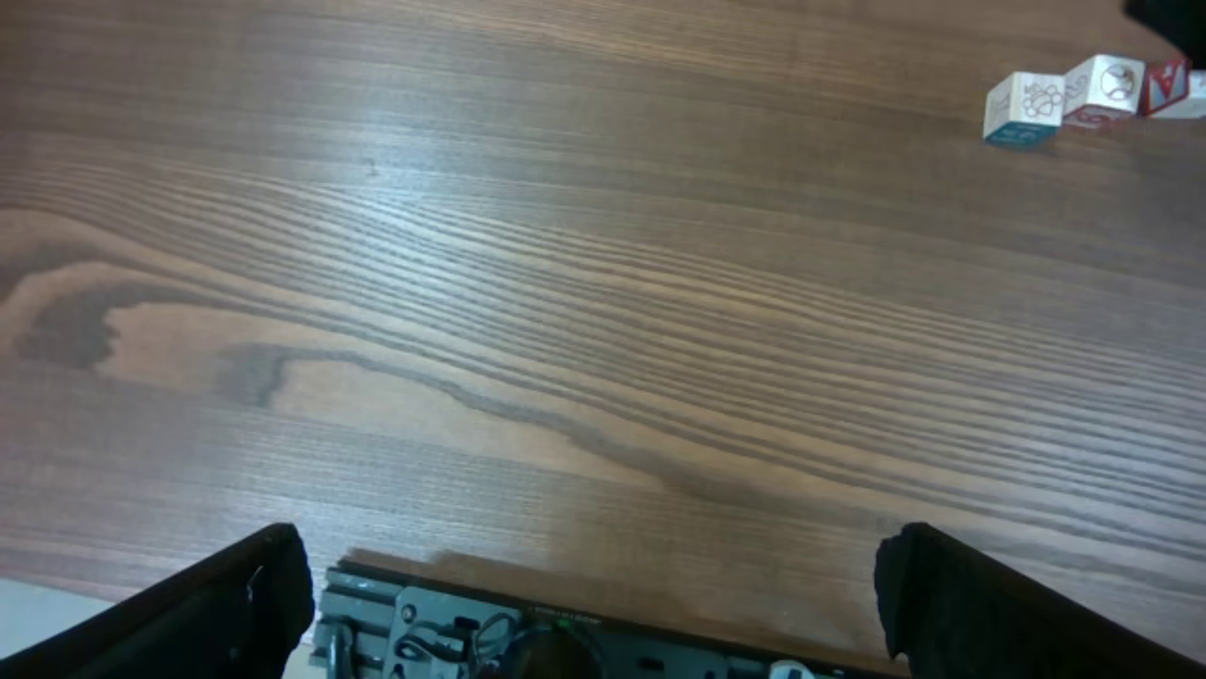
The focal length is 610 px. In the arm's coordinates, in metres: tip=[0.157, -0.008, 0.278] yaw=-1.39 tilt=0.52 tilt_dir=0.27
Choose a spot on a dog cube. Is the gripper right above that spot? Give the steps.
Dog cube: pixel (1024, 110)
Going straight down, the gripper lands at: (625, 423)
Error right in the image ≈ 0.234 m
Error up in the image ≈ 0.189 m
Image right, in the arm's axes = (cos(yaw), sin(yaw)) = (cos(-1.39), sin(-1.39)) = (0.180, -0.984)
Image up, in the arm's axes = (-sin(yaw), cos(yaw)) = (0.984, 0.180)
Move = error right × image right + error up × image up = 0.234 × (0.180, -0.984) + 0.189 × (0.984, 0.180) = (0.228, -0.196) m
New position = tip + move = (0.157, -0.008) + (0.228, -0.196) = (0.385, -0.204) m
Length of the move = √(0.228² + (-0.196)²) = 0.301 m
Lined up (within 0.02 m)? 0.301 ≥ 0.02, so no
